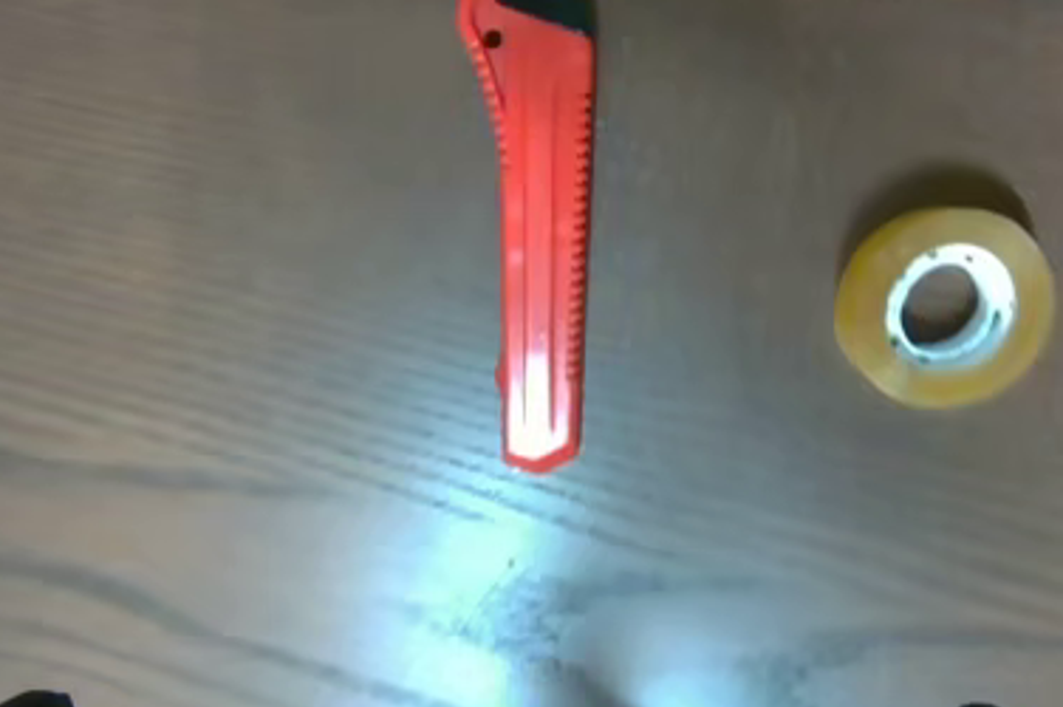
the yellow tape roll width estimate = 5.7 cm
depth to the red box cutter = 24.9 cm
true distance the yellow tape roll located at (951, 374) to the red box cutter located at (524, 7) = 15.8 cm
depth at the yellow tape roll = 26.1 cm
